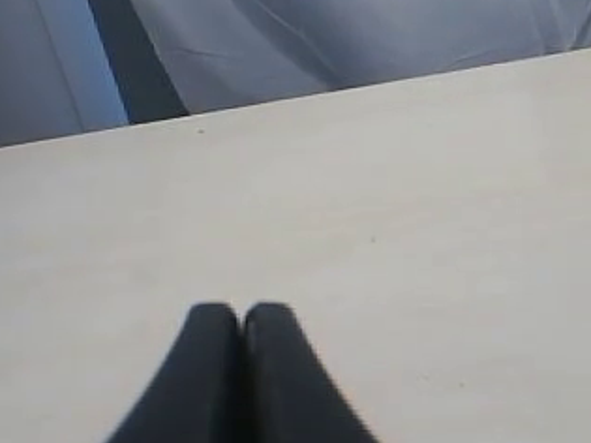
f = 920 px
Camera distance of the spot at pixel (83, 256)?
Roughly 583 mm
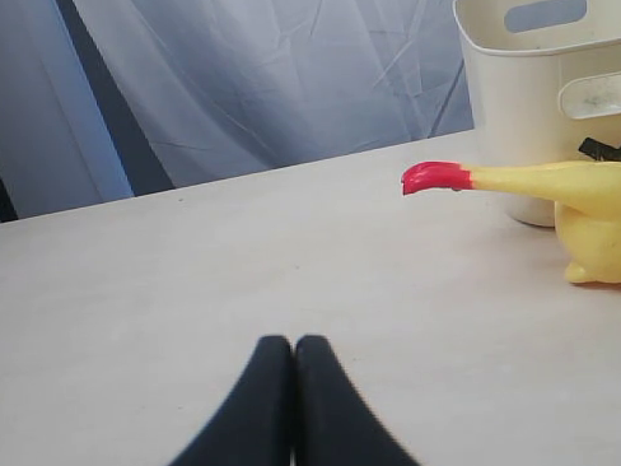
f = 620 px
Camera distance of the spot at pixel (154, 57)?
Roughly 892 mm
